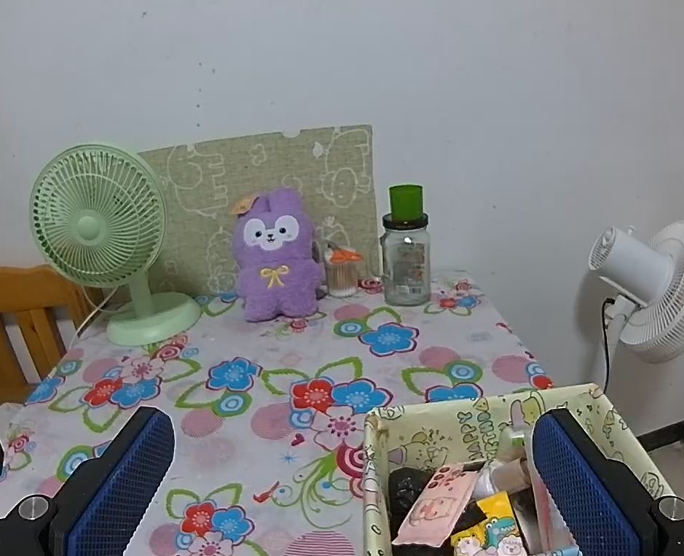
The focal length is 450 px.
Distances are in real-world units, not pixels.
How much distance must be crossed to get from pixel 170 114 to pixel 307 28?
28.2 centimetres

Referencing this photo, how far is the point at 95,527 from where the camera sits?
0.07 metres

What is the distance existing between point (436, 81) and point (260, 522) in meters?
0.72

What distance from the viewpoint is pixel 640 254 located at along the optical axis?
68.4cm

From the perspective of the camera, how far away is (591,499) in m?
0.07

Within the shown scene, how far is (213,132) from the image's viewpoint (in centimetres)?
74.1

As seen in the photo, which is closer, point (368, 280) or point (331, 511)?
point (331, 511)

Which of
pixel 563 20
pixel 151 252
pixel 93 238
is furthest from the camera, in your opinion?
pixel 563 20

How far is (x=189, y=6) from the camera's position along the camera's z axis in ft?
2.14

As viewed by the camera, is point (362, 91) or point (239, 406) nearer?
point (239, 406)

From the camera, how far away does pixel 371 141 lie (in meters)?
0.77

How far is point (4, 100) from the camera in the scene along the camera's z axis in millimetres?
665

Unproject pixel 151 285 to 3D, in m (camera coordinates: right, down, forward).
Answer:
(-0.377, 0.013, 0.832)

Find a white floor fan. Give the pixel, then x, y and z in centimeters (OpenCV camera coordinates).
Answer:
(658,289), at (58.3, 1.9, 68.1)

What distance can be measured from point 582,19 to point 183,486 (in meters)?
0.99

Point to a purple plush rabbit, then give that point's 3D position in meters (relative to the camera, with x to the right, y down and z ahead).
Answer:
(278, 253), at (-0.100, -0.039, 0.706)

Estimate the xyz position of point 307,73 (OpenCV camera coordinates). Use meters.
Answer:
(-0.060, -0.350, 0.715)

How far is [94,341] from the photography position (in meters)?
0.69

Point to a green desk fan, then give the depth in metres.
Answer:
[104, 238], 0.562 metres

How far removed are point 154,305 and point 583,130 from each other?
88.3 cm
